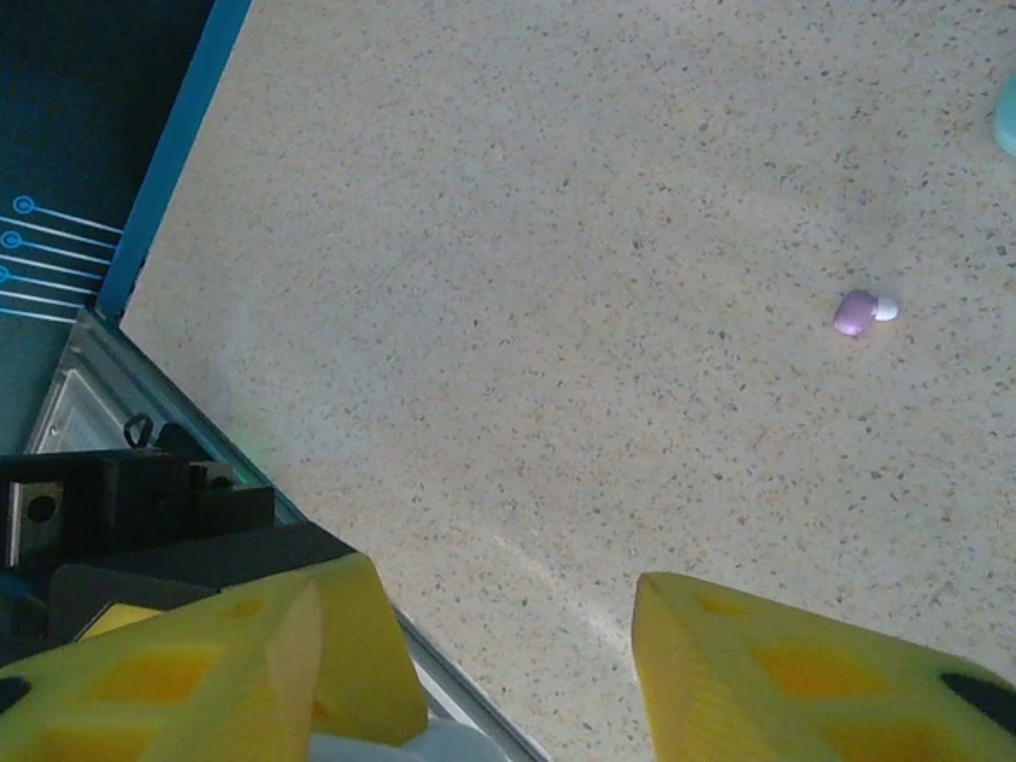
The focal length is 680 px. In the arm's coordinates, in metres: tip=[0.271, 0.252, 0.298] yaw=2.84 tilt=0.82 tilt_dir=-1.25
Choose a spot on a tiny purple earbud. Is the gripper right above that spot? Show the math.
Tiny purple earbud: at (861, 306)
Where the gripper would land: (782, 510)
Gap right in the image: about 0.044 m
Gap up in the image: about 0.094 m
Image right, in the arm's axes = (cos(yaw), sin(yaw)) = (cos(2.84), sin(2.84)) = (-0.955, 0.297)
Image up, in the arm's axes = (-sin(yaw), cos(yaw)) = (-0.297, -0.955)
Move = gap right * image right + gap up * image up = 0.044 * (-0.955, 0.297) + 0.094 * (-0.297, -0.955) = (-0.070, -0.077) m
New position = tip + move = (0.271, 0.252) + (-0.070, -0.077) = (0.201, 0.175) m
Length of the move = sqrt((-0.070)^2 + (-0.077)^2) = 0.104 m
Lined up (within 0.02 m)? 0.104 >= 0.02, so no
